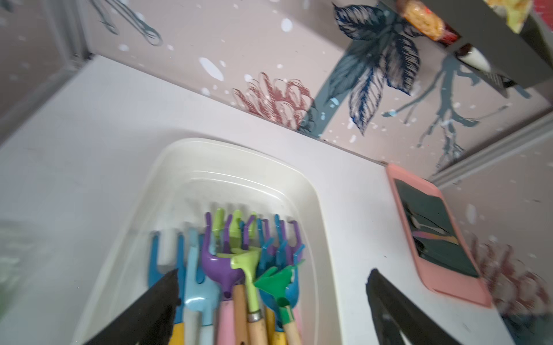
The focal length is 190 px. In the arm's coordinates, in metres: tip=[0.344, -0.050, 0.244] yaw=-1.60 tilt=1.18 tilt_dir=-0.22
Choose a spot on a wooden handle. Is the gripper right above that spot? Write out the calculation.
Wooden handle: at (239, 290)
Spot straight below the gripper: (201, 312)
Error right in the image ≈ 0.045 m
Error up in the image ≈ 0.024 m
Image right, in the arm's axes = (cos(yaw), sin(yaw)) = (cos(-1.60), sin(-1.60)) = (-0.029, -1.000)
Image up, in the arm's axes = (-sin(yaw), cos(yaw)) = (1.000, -0.029)
Move = error right · image right + error up · image up = 0.045 · (-0.029, -1.000) + 0.024 · (1.000, -0.029) = (0.023, -0.046) m
Goal = tip + move = (0.344, -0.050) + (0.023, -0.046) = (0.367, -0.096) m
Length of the move = √(0.023² + (-0.046)²) = 0.051 m
Lined up (within 0.02 m)? 0.051 ≥ 0.02, so no
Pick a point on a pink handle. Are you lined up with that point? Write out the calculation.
Pink handle: at (225, 331)
Spot straight below the gripper: (201, 312)
Error right in the image ≈ 0.031 m
Error up in the image ≈ -0.018 m
Image right, in the arm's axes = (cos(yaw), sin(yaw)) = (cos(-1.60), sin(-1.60)) = (-0.029, -1.000)
Image up, in the arm's axes = (-sin(yaw), cos(yaw)) = (1.000, -0.029)
Move = error right · image right + error up · image up = 0.031 · (-0.029, -1.000) + (-0.018) · (1.000, -0.029) = (-0.019, -0.030) m
Goal = tip + move = (0.344, -0.050) + (-0.019, -0.030) = (0.325, -0.080) m
Length of the move = √((-0.019)² + (-0.030)²) = 0.036 m
Lined up (within 0.02 m)? 0.036 ≥ 0.02, so no
